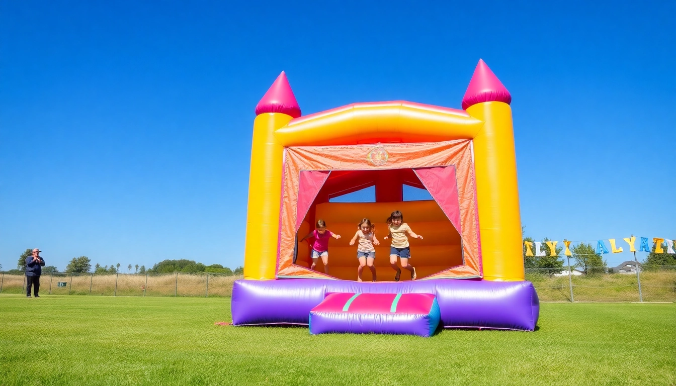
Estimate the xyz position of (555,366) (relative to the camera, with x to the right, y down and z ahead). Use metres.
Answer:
(1.41, 1.13, 2.85)

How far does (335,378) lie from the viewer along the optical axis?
2486 millimetres

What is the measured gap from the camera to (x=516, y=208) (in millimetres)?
5949

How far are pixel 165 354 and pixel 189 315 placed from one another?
4225mm

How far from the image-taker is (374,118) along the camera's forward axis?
6574 millimetres

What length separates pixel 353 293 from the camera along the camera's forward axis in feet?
18.3

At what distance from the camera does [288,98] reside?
7133 mm

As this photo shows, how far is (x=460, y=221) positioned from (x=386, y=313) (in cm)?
212

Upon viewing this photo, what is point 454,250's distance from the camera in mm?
7953

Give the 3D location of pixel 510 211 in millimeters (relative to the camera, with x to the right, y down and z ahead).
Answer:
(2316, 253, 5887)

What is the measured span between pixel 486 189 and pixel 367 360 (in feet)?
12.0

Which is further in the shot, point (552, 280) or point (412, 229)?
point (552, 280)

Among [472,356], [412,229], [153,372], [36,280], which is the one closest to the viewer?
[153,372]

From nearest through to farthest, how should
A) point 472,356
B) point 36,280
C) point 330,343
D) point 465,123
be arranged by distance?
point 472,356
point 330,343
point 465,123
point 36,280

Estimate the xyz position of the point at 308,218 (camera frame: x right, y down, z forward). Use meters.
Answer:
(-0.54, 0.47, 7.99)

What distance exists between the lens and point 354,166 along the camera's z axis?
6.73 m

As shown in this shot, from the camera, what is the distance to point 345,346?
12.3 feet

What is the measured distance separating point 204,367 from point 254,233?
3.86 meters

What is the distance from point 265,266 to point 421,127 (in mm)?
3072

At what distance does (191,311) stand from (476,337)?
18.1ft

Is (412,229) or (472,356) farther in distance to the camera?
(412,229)

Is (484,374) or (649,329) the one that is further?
(649,329)

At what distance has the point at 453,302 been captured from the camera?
17.7 feet
